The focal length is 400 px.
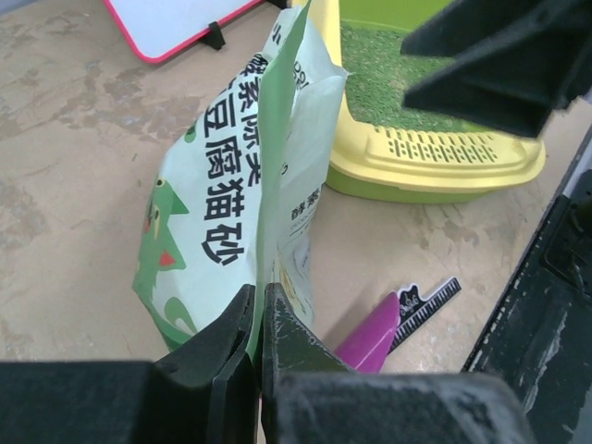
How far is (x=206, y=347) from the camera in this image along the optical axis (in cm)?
8.5

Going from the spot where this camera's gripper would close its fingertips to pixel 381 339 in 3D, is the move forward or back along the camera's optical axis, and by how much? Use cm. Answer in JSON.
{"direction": "forward", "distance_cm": 19.2}

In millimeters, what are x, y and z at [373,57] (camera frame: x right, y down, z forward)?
(116, -247, 603)

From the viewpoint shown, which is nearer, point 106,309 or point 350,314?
point 106,309

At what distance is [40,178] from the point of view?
0.41m

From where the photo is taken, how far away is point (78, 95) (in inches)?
18.44

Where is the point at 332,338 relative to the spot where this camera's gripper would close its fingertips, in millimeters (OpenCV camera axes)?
(48, 89, 247)

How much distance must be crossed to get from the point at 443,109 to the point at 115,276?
1.051 feet

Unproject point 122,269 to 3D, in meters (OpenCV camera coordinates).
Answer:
(-0.170, 0.047, 0.383)

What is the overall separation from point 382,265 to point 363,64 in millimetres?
316

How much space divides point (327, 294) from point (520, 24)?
287 millimetres

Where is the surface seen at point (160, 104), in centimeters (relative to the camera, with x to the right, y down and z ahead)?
(-16.8, -14.4, 48.7)

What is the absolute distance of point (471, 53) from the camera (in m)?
0.22

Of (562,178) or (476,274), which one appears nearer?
(476,274)

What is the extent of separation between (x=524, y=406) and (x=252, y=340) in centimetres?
41.6

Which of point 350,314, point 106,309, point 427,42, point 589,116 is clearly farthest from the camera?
point 589,116

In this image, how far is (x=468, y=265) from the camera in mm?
470

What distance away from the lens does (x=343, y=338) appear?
39.7cm

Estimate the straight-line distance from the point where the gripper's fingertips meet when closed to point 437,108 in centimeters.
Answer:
16.8

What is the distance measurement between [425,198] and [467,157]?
0.07 metres

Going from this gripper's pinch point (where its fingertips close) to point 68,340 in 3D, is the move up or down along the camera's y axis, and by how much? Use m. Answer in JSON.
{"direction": "down", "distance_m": 0.079}

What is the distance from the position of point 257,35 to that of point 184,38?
12.1cm

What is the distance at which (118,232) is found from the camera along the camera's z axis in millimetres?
400

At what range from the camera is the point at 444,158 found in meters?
0.41

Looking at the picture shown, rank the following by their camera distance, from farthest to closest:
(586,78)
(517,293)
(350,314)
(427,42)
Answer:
(517,293) → (350,314) → (427,42) → (586,78)

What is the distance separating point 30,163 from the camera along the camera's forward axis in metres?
0.41

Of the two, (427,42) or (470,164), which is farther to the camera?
(470,164)
